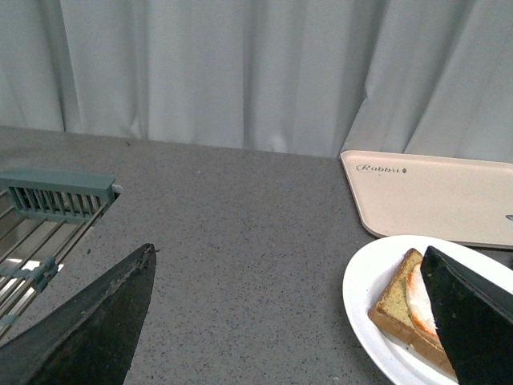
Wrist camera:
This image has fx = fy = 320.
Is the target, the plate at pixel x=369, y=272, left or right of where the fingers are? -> right
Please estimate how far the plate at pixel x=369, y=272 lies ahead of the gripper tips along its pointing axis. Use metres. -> ~0.198 m
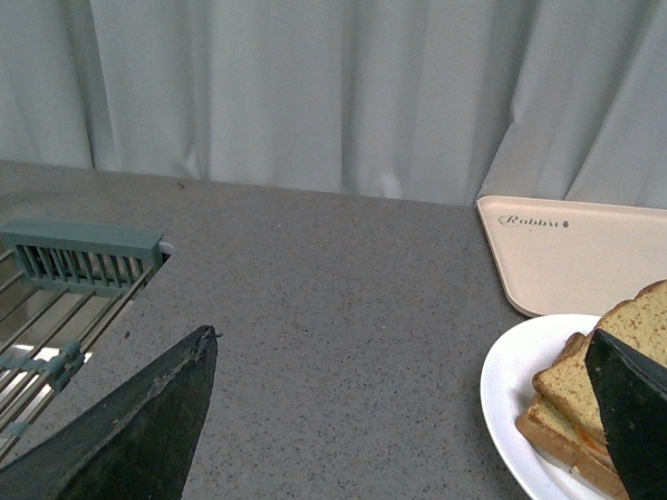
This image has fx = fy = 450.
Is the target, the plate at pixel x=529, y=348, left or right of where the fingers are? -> right
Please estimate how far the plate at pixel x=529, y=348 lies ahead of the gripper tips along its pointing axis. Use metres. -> ~0.215 m
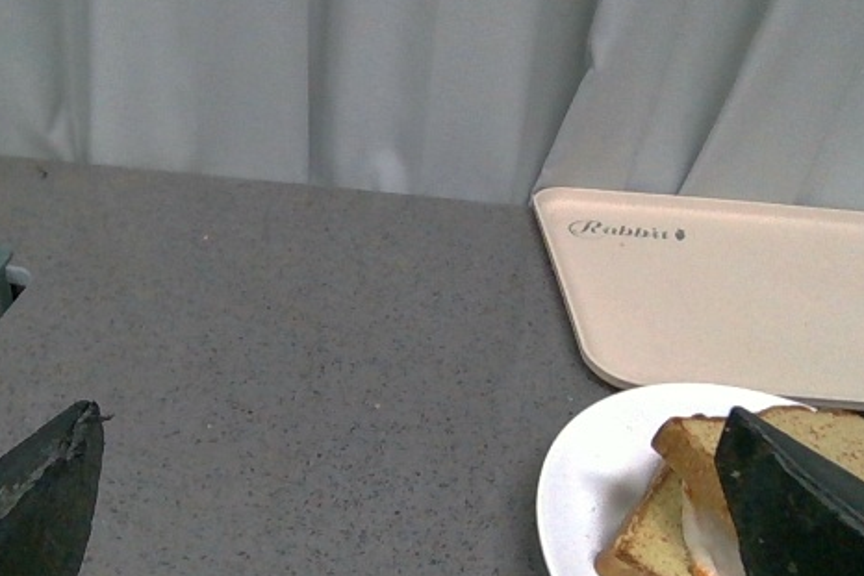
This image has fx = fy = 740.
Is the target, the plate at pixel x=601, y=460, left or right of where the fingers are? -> right
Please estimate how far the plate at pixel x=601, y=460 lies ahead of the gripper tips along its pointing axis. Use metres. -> ~0.204 m
